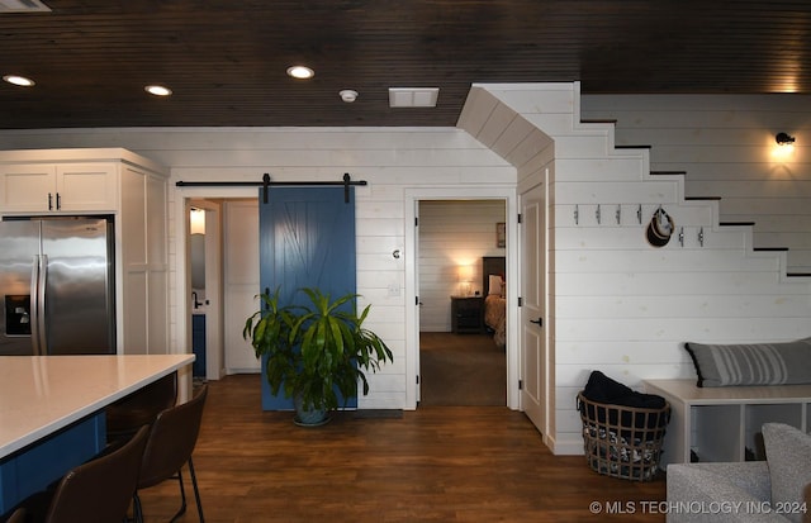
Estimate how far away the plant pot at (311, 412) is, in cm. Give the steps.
Opposite edges: (293, 403), (329, 419)
True size ≈ 32.1 cm
Size in pixels = √((329 - 293)² + (419 - 403)²) = 39 px
Focal length ≈ 460 px
Distance = focal length × true size / size in pixels = 460 × 32.1 / 39 = 378.6 cm
